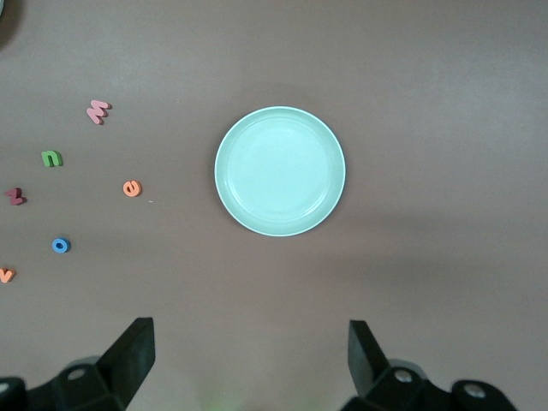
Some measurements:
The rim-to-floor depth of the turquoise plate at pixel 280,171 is 19 mm.
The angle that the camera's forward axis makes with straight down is 13 degrees.
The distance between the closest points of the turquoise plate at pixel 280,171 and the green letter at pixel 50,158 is 244 mm.
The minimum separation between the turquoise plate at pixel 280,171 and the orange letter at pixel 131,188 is 126 mm.
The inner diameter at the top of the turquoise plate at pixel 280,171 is 187 mm.
